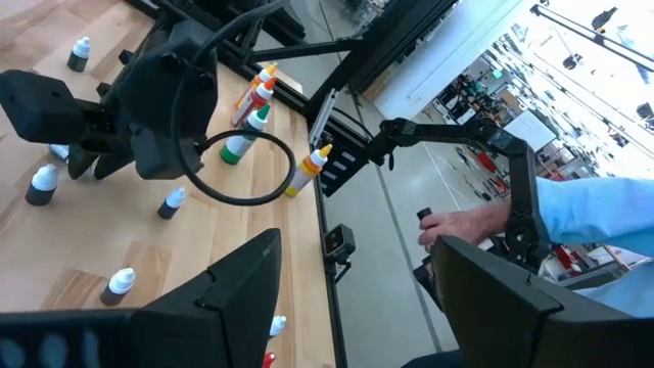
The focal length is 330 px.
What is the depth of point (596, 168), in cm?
393.8
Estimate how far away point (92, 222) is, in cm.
32.6
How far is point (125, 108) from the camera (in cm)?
22.6
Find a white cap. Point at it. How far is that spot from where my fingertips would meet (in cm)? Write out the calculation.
Where the fingertips would meet: pixel (360, 245), depth ≈ 11.0 cm
White cap: pixel (121, 282), depth ≈ 27.8 cm
Ahead = object depth - fingertip depth = 27.8 - 11.0 = 16.8 cm
Right of the fingertips ≈ -18.7 cm
Down from the fingertips ≈ 6.2 cm
Distance = sqrt(ahead^2 + right^2 + down^2) = sqrt(16.8^2 + (-18.7)^2 + 6.2^2) = 25.9 cm
